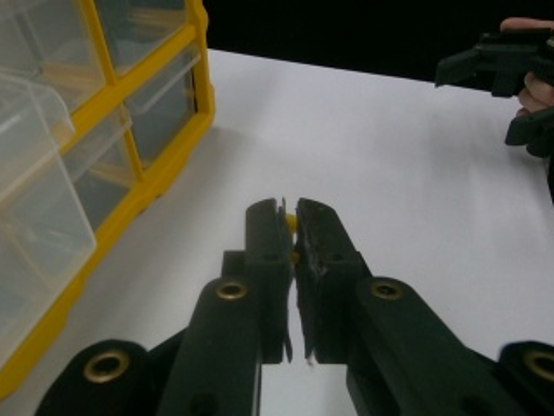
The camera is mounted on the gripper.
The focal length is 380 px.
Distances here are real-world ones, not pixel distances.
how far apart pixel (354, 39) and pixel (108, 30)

51.6cm.

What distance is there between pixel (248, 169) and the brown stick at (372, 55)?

This image doesn't seem to have a brown stick in it.

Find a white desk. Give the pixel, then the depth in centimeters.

(404, 174), 39.6cm

